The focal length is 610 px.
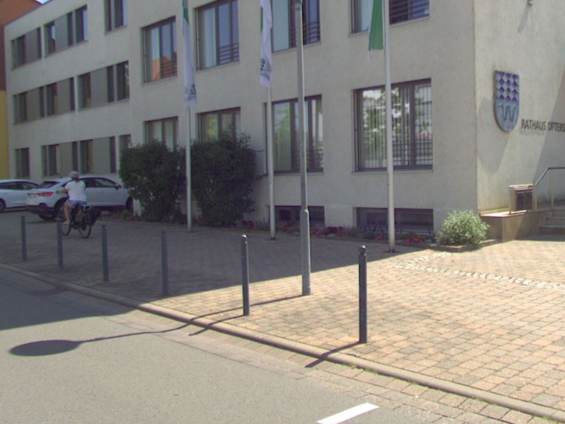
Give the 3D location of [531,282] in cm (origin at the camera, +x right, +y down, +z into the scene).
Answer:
(346, 95, 818)

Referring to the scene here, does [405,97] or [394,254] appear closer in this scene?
[394,254]

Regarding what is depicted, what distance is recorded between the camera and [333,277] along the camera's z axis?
30.8 ft

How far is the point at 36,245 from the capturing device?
15.7m

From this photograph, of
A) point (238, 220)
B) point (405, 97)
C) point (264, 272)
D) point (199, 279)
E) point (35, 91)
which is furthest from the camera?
point (35, 91)

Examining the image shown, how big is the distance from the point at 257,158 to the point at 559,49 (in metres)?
8.49

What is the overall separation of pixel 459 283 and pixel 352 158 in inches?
262

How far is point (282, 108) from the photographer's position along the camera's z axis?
1709 cm

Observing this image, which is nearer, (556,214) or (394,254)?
(394,254)

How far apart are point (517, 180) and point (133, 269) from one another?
8307mm

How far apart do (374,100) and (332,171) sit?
6.61ft

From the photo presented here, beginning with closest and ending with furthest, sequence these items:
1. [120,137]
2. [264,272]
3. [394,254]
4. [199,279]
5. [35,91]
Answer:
[199,279] → [264,272] → [394,254] → [120,137] → [35,91]

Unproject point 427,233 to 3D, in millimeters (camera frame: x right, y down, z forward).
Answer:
(3202, 449, 13211)

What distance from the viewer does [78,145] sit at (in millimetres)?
32300

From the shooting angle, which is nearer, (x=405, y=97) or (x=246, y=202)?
(x=405, y=97)

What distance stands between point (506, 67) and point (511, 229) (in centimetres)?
353

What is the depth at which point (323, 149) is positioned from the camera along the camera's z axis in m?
16.0

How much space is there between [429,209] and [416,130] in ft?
6.01

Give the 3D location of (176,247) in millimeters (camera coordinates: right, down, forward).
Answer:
(-2351, 756, 14048)

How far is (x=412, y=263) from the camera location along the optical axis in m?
10.2

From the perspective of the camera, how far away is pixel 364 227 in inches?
577

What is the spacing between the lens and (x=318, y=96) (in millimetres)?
15322

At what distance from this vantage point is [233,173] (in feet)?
53.1
